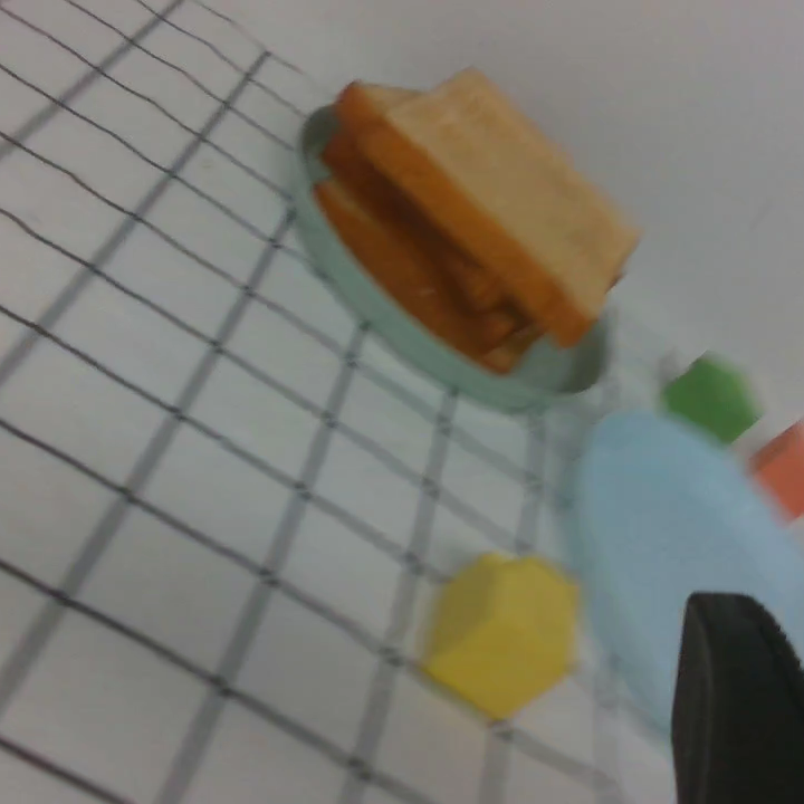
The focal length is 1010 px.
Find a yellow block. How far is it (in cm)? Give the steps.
Location: (503, 629)
Endpoints: (461, 697), (549, 564)
Apparent span = sqrt((549 - 461)^2 + (697 - 564)^2) = 159 px
Real span: about 5.0 cm
Depth = focal length * real span / apparent span = 1010 * 5.0 / 159 = 31.8 cm
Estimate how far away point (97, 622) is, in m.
0.258
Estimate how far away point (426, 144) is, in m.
0.426
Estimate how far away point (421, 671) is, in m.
0.318
